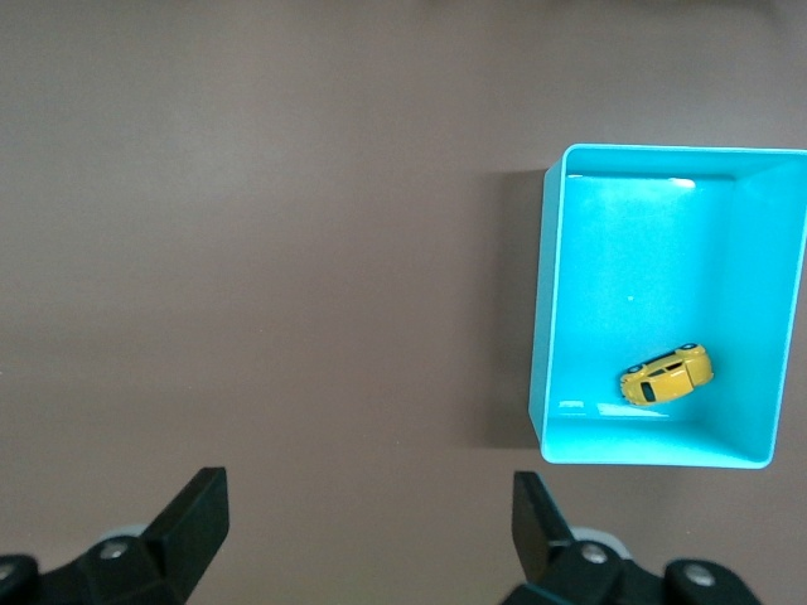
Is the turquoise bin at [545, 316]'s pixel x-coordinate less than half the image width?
No.

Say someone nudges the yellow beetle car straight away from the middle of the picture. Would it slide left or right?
Right.

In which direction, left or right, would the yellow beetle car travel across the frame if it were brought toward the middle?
Left.

